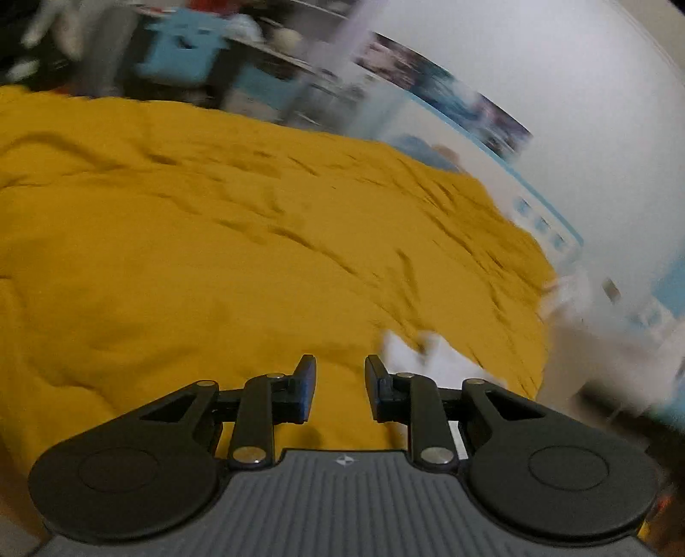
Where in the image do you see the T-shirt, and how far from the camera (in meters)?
(432, 356), 0.367 meters

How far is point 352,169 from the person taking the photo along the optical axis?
0.932 metres

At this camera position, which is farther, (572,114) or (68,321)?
(572,114)

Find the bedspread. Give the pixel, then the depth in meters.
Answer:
(213, 256), 0.274 meters

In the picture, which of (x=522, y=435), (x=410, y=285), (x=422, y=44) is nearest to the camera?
(x=522, y=435)

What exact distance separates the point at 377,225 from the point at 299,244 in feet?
0.944

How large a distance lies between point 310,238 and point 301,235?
0.013m

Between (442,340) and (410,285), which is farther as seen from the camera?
(410,285)

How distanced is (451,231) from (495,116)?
1112 mm

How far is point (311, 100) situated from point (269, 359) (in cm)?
185.6

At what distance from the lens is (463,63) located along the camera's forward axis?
5.059ft

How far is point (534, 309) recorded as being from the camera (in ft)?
3.243

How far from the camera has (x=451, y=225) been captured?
118.4cm

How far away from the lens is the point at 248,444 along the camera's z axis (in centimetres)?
6.3

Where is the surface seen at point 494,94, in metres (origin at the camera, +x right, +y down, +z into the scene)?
(0.940, -1.159, 1.551)

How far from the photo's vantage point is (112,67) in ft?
3.815

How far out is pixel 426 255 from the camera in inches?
27.19

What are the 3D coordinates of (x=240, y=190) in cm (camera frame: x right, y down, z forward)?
(-13.9, -12.8, 41.2)

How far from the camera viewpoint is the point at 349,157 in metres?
0.949
